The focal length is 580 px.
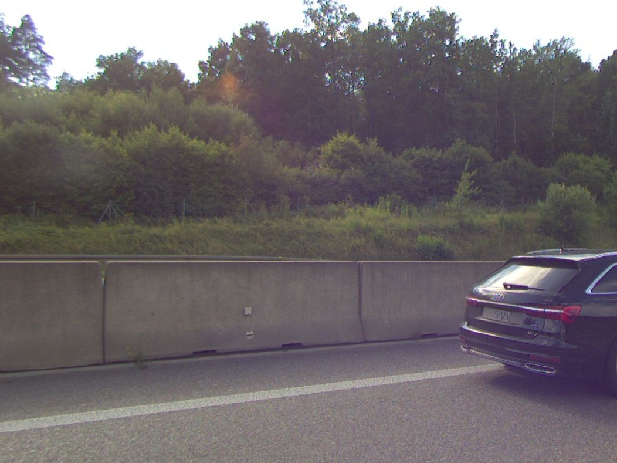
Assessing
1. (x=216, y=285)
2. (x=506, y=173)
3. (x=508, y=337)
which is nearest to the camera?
(x=508, y=337)

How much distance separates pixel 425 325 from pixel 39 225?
77.7ft

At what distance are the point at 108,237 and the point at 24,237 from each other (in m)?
3.25

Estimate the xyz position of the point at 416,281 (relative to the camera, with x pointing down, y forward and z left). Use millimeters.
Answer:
(775, 9151, -1735)

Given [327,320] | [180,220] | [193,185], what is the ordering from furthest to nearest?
[193,185] > [180,220] > [327,320]

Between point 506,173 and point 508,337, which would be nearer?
point 508,337

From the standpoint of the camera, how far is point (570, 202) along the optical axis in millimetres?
41201

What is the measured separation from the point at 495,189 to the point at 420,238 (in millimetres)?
18803

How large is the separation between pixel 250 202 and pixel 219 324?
32537mm

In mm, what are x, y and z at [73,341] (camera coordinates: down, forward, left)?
(1237, 7156, 2691)

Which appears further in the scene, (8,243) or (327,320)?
(8,243)

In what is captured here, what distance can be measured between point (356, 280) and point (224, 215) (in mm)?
25214

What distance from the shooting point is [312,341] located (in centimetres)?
830

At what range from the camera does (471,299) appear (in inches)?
233

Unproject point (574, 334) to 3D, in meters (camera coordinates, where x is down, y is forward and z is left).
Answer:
(0.91, 5.01, -2.44)

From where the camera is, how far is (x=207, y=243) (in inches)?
1153

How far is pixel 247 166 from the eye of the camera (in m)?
41.8

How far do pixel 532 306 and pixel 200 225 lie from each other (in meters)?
26.7

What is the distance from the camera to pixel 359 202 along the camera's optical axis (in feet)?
134

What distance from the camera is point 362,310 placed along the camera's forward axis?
8.76 meters

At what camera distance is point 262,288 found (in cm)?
814

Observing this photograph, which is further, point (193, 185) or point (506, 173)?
point (506, 173)

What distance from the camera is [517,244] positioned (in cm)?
3791
